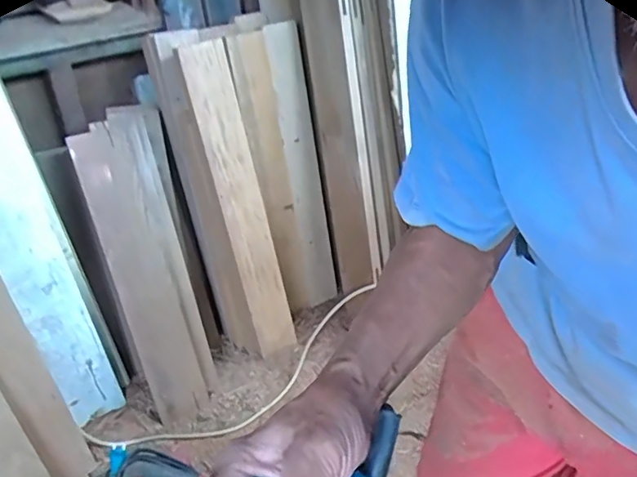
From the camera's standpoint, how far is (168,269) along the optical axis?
1.418 m

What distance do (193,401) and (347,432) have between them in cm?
106.0

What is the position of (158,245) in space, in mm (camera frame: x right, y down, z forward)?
(-414, 18, 1421)

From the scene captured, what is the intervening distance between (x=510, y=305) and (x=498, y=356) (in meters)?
0.065

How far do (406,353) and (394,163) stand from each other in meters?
1.090

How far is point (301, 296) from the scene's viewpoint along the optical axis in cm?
155.3

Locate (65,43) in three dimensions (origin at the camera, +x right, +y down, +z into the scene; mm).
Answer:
(-589, -454, 1278)

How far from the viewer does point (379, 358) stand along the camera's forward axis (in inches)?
15.64

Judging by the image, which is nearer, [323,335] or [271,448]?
[271,448]

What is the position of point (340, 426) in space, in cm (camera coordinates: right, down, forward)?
(1.3, 11.3, 32.9)

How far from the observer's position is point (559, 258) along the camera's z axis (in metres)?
0.396

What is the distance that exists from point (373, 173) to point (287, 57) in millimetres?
386

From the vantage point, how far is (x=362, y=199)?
1.377 meters

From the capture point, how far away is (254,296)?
1.407 meters

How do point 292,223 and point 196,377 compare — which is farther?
point 292,223

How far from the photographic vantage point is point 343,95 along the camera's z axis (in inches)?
51.30

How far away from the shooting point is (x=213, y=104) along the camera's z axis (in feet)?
4.144

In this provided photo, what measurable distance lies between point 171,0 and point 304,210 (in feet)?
2.222

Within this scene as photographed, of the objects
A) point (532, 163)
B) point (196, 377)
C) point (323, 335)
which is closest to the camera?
point (532, 163)

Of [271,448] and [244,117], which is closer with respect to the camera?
[271,448]

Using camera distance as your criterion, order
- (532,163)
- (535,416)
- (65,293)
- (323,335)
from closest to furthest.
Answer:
1. (532,163)
2. (535,416)
3. (65,293)
4. (323,335)

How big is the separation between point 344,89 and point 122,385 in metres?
0.896

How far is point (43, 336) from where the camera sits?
45.57 inches
